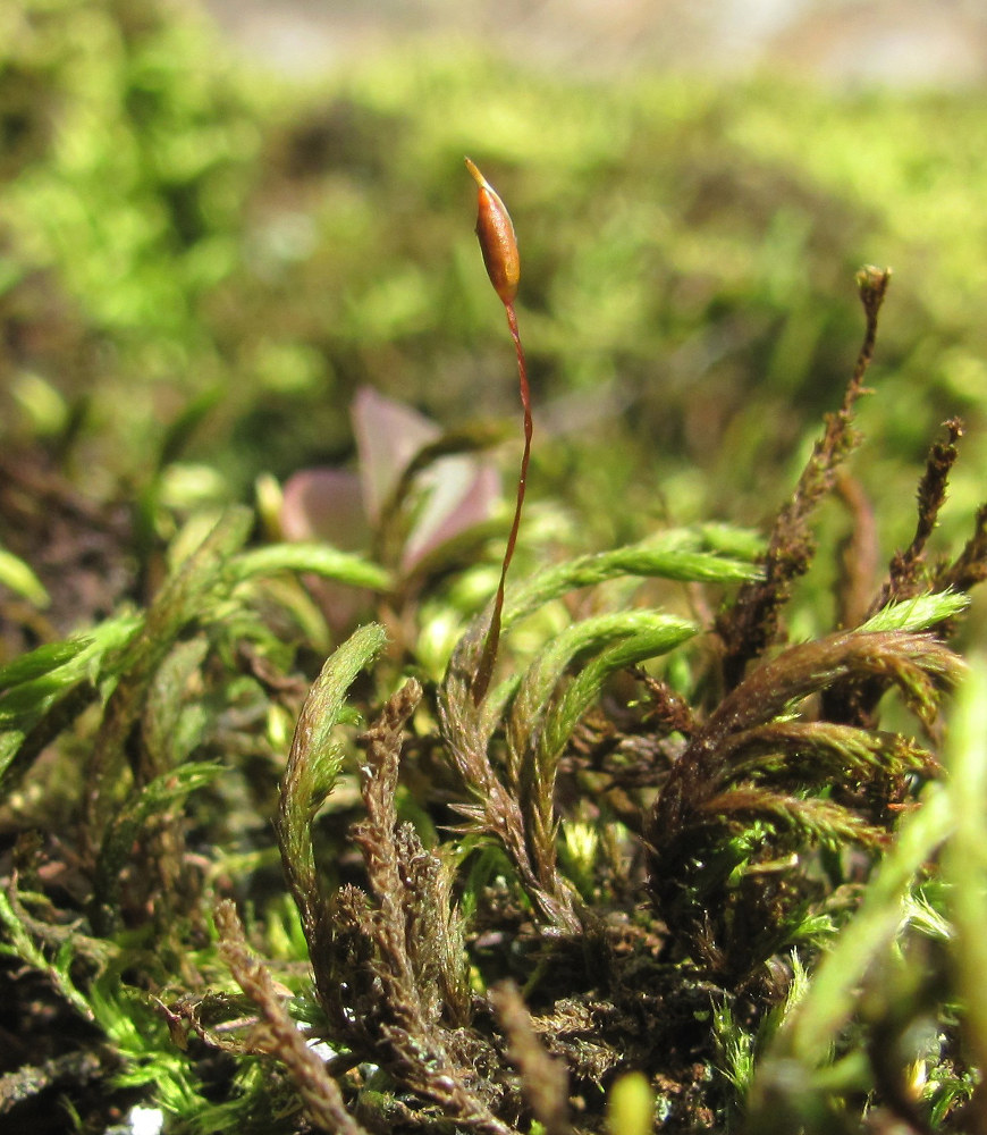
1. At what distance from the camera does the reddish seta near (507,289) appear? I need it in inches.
1.1 in
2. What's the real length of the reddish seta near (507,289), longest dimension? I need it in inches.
0.5 in
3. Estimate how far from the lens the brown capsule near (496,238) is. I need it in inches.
1.1 in
